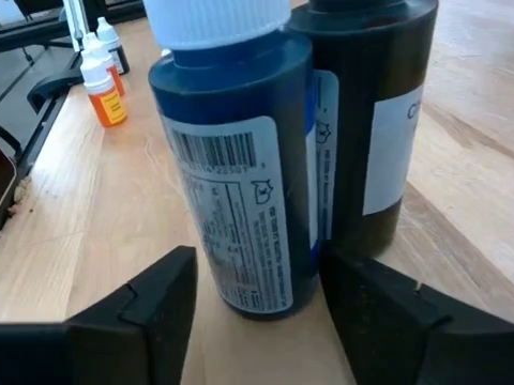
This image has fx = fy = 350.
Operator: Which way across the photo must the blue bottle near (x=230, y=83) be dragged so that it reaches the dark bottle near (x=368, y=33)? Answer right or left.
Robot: right
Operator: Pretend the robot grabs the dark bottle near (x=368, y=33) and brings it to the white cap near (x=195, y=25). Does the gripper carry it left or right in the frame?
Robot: left
